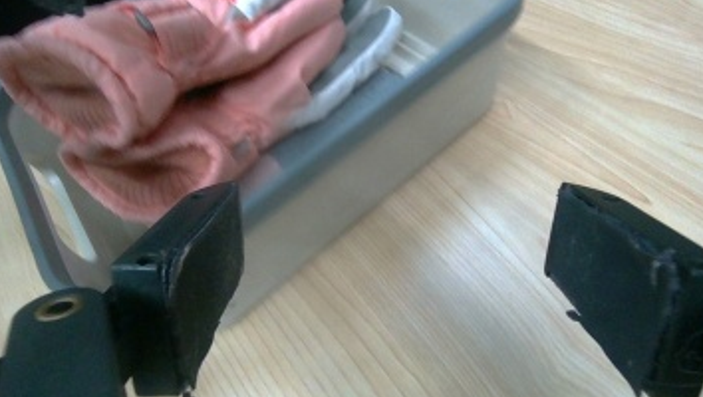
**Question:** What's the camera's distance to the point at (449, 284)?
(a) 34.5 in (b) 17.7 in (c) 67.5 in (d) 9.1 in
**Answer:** d

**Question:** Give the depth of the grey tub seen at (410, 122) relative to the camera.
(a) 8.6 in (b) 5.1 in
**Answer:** a

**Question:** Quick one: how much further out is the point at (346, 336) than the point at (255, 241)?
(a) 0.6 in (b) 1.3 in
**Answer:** b

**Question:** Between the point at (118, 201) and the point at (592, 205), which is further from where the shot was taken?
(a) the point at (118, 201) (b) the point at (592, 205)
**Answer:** a

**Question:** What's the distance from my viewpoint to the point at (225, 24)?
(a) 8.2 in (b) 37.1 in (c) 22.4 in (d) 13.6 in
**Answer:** a

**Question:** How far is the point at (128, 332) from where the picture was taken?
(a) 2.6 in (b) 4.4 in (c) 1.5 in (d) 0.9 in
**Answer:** a

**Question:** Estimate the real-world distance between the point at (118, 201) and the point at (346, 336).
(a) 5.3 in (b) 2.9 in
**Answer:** a

